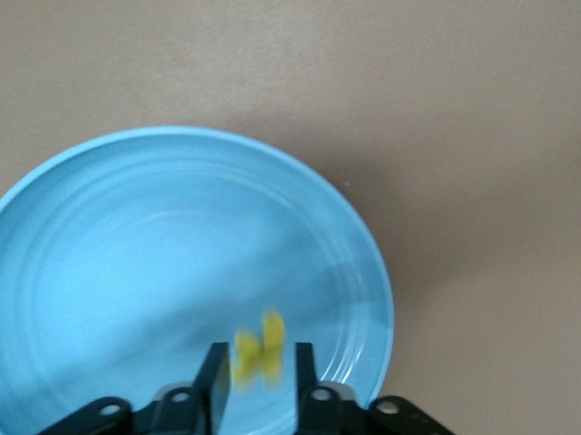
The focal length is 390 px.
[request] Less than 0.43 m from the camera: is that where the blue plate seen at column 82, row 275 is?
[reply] yep
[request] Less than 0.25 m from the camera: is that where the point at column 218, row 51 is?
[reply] yep
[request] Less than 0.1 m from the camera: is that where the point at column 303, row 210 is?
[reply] nope
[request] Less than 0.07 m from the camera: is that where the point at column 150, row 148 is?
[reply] nope
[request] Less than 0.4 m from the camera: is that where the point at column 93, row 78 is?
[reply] yep
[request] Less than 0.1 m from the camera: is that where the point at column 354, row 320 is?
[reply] nope
